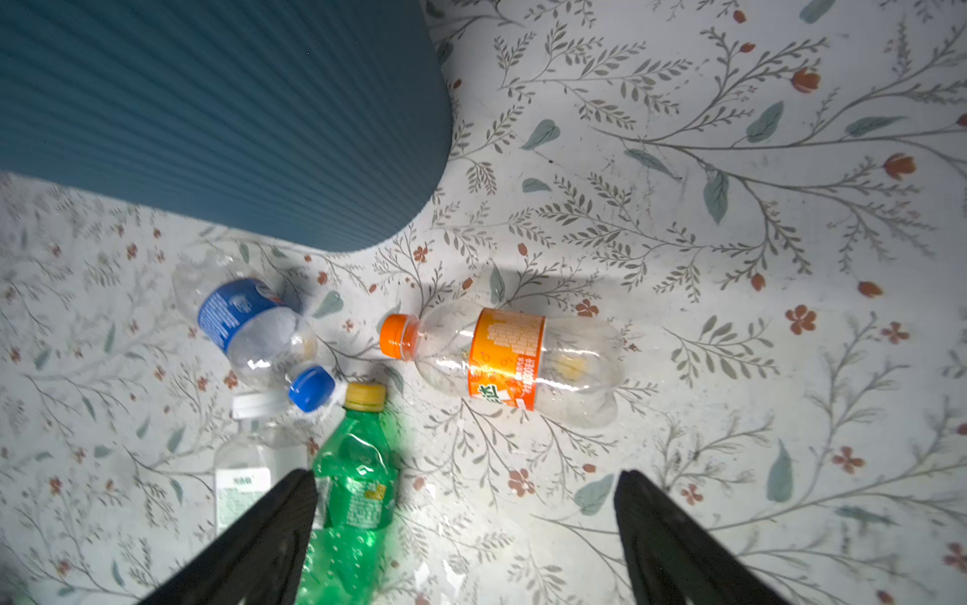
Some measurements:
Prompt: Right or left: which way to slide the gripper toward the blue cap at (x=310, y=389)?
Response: left

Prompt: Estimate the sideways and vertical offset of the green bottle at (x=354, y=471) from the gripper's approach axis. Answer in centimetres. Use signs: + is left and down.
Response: [+8.1, +13.5]

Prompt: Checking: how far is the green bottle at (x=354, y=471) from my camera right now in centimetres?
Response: 25.2

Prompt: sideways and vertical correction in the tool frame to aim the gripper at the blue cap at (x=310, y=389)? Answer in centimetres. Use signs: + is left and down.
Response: [+11.3, +8.5]

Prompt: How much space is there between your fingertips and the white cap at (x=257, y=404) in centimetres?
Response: 24.0

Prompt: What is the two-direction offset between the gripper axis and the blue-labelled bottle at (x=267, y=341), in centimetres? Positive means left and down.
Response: [+15.0, +5.9]

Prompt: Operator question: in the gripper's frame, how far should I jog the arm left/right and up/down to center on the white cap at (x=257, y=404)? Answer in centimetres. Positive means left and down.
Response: [+16.2, +10.4]

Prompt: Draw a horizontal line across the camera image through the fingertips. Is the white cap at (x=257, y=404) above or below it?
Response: above

